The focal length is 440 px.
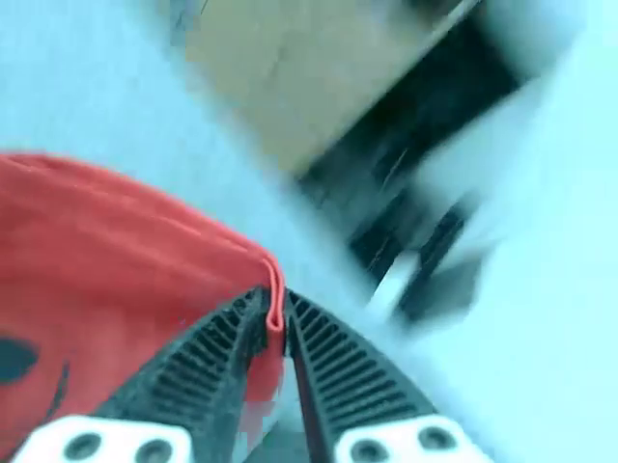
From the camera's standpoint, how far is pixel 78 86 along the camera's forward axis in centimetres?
40.9

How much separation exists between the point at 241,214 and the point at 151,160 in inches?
3.92

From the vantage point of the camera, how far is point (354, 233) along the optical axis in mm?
1471

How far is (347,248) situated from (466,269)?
1.442 ft

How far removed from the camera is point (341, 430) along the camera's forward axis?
82 millimetres

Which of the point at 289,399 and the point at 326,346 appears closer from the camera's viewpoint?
the point at 326,346

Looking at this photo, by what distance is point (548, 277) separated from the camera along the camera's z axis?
84.2cm

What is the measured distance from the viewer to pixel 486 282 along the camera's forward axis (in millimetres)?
971

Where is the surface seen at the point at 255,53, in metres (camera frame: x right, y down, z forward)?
(-0.124, -0.446, 1.139)

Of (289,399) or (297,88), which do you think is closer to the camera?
(289,399)

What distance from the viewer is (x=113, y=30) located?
0.454 meters

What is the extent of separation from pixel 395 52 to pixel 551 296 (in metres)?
0.624

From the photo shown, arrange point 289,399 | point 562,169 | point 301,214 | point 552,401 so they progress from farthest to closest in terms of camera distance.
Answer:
1. point 562,169
2. point 552,401
3. point 301,214
4. point 289,399

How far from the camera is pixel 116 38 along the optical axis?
45.1 cm

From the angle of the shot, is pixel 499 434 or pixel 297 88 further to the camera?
pixel 297 88

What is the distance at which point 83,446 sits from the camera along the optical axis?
0.237 feet

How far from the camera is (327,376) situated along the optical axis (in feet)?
0.319

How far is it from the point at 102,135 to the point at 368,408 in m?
0.388

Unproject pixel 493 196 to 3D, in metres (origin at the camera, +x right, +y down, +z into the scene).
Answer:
(0.517, -0.080, 1.196)

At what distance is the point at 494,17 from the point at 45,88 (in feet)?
4.107

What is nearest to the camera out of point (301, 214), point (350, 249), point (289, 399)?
point (289, 399)

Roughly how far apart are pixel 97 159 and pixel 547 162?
3.497 feet

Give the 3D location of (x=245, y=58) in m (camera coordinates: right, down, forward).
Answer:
(-0.152, -0.441, 1.159)
